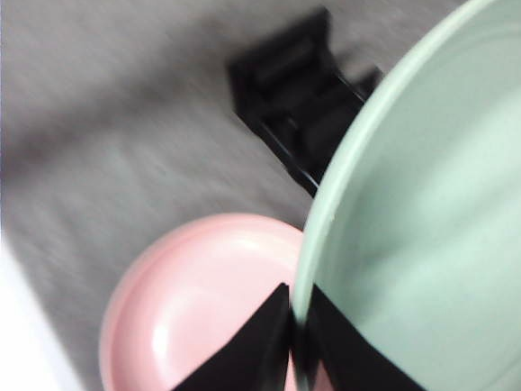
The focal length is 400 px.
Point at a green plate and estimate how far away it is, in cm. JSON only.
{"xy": [441, 231], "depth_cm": 16.4}
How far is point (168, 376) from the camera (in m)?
0.339
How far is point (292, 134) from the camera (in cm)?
41.3
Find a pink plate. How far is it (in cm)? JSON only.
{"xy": [196, 285], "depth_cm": 36.9}
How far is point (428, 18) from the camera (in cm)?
50.6
